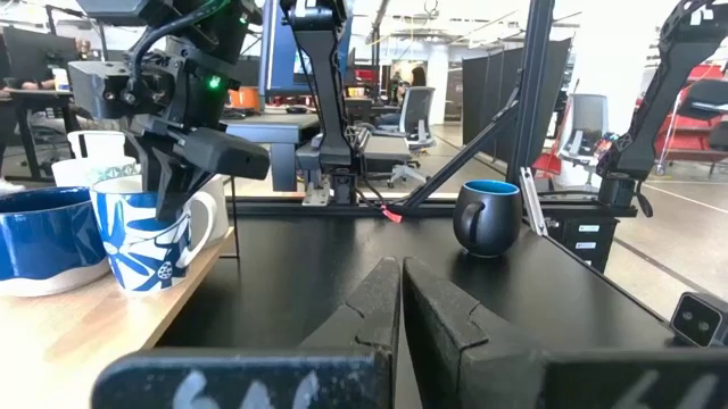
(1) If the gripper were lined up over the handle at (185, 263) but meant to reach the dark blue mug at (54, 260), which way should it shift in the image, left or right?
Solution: left
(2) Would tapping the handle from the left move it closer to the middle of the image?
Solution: yes
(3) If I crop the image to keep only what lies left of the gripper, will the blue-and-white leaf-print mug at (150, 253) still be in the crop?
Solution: yes
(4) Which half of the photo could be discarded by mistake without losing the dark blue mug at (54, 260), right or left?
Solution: right
